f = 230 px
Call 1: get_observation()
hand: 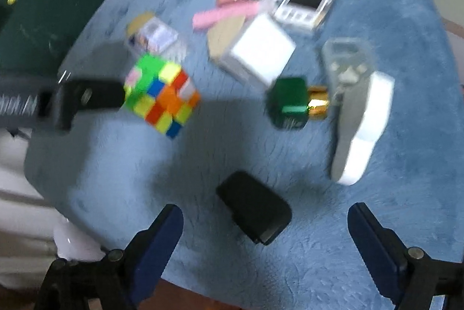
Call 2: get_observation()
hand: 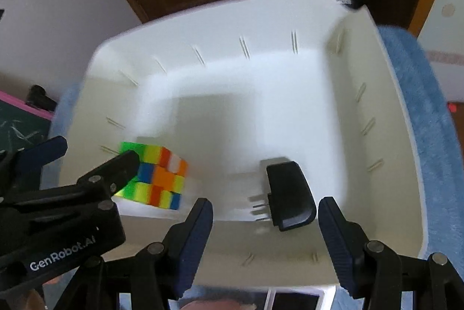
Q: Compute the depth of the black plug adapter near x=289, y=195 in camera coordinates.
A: 6.9 in
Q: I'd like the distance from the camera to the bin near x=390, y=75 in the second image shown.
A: 5.9 in
